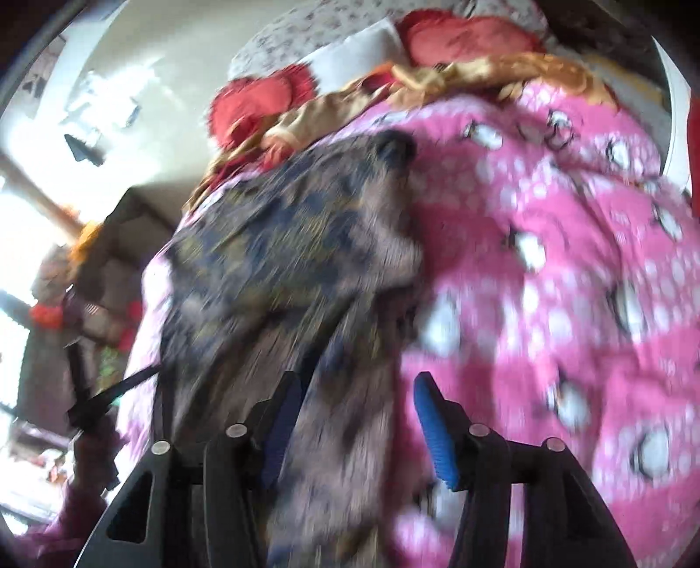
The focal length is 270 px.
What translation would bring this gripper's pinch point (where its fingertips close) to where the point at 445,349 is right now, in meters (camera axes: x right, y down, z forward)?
(0.067, -0.007, 0.058)

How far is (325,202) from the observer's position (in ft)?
0.821

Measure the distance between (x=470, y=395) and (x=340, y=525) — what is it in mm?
134

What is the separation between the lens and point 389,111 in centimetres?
29.6

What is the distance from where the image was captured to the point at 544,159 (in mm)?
186

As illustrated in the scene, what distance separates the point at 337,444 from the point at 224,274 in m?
0.253

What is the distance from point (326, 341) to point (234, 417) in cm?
13.8

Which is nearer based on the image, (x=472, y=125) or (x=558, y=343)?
(x=558, y=343)

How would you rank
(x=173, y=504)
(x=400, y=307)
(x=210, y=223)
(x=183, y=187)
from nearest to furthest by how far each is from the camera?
(x=173, y=504), (x=400, y=307), (x=210, y=223), (x=183, y=187)

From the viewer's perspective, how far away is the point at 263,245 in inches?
11.24

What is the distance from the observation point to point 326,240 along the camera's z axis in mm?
244

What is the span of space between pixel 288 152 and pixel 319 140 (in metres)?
0.051

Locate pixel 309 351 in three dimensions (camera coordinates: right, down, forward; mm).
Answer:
(-36, 35, 223)

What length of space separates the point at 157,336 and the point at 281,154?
0.388m

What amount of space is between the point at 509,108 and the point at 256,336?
19.93 inches

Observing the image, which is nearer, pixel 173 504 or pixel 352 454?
pixel 173 504

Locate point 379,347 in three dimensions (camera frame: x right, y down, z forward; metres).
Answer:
(0.020, 0.029, 0.202)

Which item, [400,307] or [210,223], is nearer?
[400,307]

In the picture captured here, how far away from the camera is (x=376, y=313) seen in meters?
0.210

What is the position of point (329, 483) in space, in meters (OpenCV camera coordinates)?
(-0.016, 0.128, 0.168)

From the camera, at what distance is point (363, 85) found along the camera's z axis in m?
0.350

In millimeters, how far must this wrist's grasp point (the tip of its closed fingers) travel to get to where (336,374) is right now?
83

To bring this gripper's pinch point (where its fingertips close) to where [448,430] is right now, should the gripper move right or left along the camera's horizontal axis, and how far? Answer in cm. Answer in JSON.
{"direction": "right", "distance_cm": 2.7}

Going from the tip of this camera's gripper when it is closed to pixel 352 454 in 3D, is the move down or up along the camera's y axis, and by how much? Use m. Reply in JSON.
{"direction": "down", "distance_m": 0.068}

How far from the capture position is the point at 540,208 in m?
0.181

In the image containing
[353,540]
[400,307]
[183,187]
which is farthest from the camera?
[183,187]

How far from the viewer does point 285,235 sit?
0.271 metres
